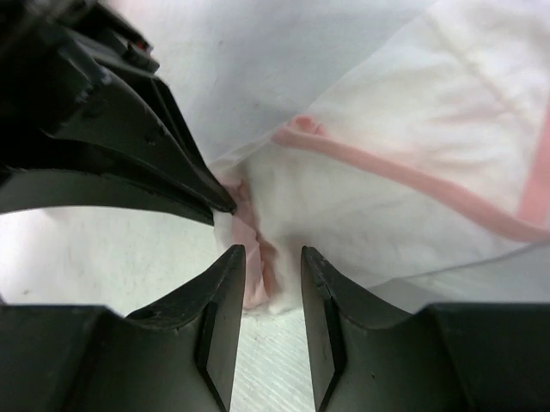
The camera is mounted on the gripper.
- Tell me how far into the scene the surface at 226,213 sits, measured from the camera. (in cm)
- 18.6 centimeters
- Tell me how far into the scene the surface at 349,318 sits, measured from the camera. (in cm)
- 6.7 centimeters
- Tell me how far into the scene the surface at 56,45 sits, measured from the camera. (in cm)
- 7.9 centimeters
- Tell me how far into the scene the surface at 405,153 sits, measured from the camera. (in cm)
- 15.1 centimeters
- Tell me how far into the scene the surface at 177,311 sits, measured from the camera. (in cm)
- 7.6 centimeters
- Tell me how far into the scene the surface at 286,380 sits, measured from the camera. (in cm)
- 18.0 centimeters
